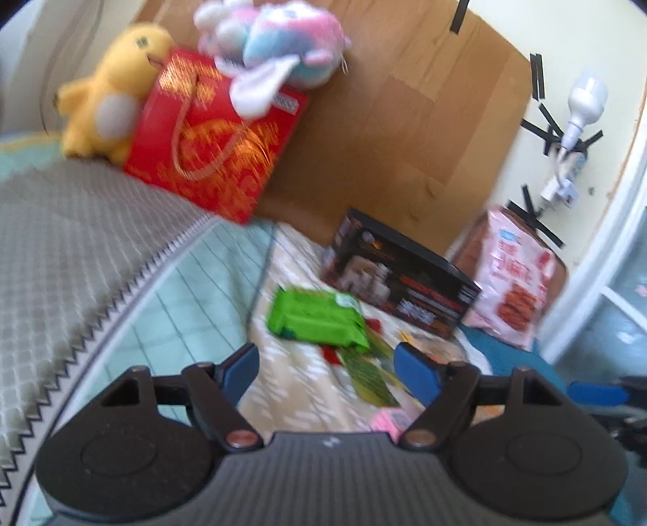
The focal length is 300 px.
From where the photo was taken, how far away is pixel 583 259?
0.60 metres

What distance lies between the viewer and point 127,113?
296 mm

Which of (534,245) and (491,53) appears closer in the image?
(491,53)

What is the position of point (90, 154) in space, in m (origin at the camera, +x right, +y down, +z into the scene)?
(-0.337, -0.173, 0.296)

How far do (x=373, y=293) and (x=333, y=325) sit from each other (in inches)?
5.66

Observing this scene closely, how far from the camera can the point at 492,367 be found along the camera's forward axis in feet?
1.21

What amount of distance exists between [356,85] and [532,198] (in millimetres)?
431

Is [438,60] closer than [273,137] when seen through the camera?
No

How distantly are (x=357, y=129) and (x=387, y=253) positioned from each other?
0.775 ft

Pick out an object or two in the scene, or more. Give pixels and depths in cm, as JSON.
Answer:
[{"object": "grey quilted blanket", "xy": [73, 243], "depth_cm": 16.9}, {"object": "yellow plush", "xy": [109, 93], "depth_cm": 26.2}, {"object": "red gift bag", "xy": [214, 142], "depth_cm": 34.0}, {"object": "green snack packet", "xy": [320, 318], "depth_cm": 23.0}, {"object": "pink snack bag", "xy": [514, 279], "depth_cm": 48.1}, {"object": "patterned bedspread", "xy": [299, 389], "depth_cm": 18.7}]

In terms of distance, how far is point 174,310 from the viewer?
17.7 cm

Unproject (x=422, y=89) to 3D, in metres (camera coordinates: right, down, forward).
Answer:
(0.153, -0.315, 0.415)

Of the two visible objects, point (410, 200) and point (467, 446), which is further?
point (410, 200)

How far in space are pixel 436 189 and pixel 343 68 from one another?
0.26m

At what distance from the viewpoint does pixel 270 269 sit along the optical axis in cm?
31.2

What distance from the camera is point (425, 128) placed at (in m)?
0.44

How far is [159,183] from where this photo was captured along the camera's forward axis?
34.9 centimetres

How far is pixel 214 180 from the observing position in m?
0.36
